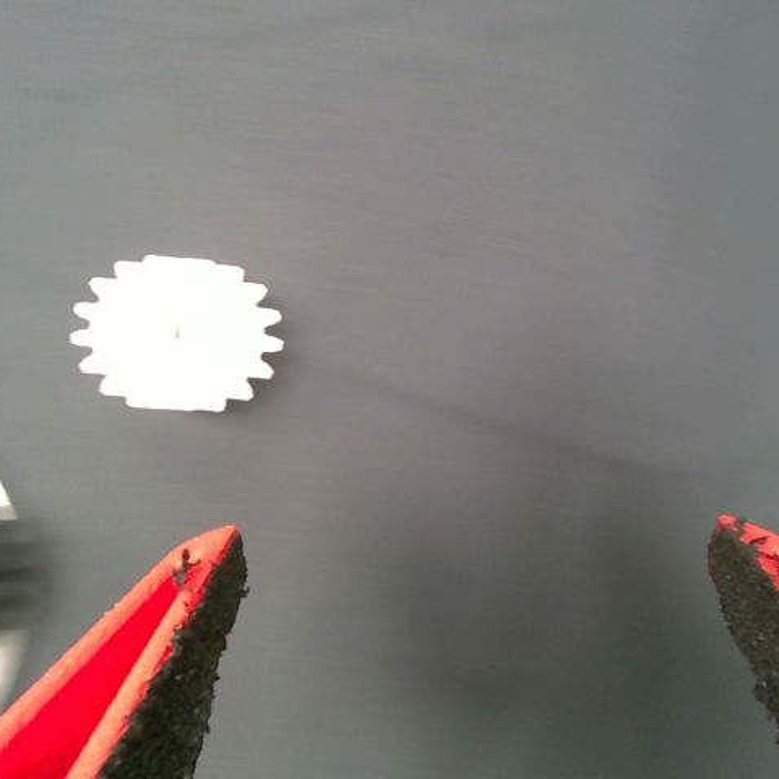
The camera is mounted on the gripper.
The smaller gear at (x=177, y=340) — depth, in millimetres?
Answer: The smaller gear at (x=177, y=340) sits about 181mm away.
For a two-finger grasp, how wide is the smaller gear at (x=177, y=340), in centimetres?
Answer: Just about 5.9cm.
